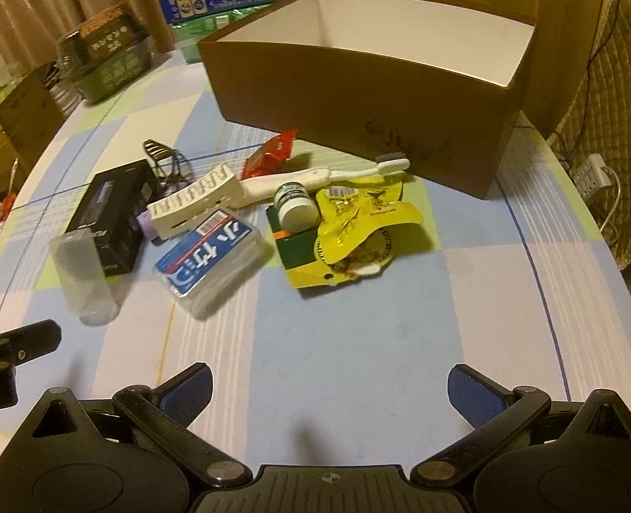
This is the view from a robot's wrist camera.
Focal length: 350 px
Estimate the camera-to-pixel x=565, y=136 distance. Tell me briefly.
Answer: It's 73.6 cm away.
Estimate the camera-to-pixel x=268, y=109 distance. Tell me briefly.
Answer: It's 37.6 cm away.
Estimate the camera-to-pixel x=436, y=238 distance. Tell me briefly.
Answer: It's 28.2 cm away.
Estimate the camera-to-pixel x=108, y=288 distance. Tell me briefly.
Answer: It's 28.1 cm away.
